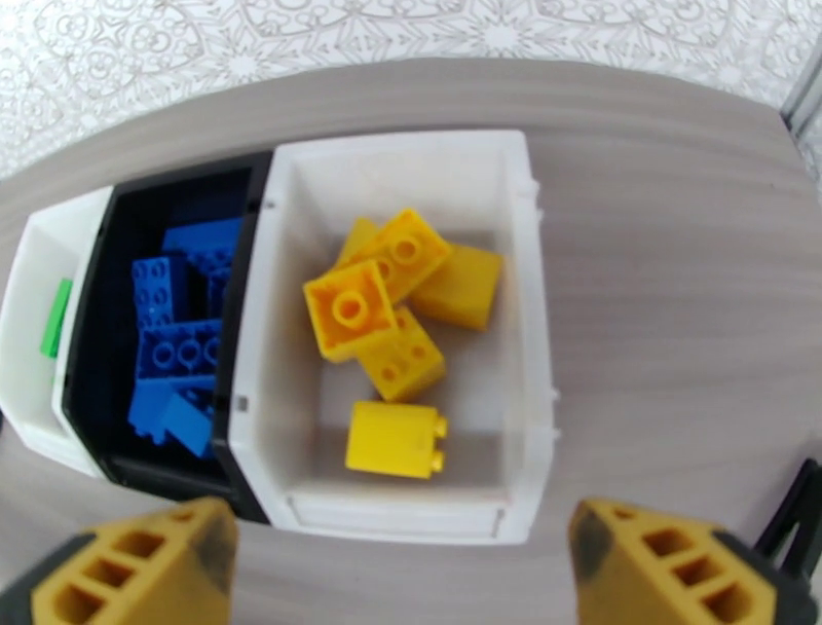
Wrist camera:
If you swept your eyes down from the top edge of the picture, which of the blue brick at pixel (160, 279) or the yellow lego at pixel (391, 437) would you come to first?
The blue brick.
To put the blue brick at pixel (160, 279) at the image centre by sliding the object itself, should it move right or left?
Right.
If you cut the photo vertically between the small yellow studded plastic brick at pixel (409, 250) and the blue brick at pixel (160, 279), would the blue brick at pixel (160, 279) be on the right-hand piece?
No.
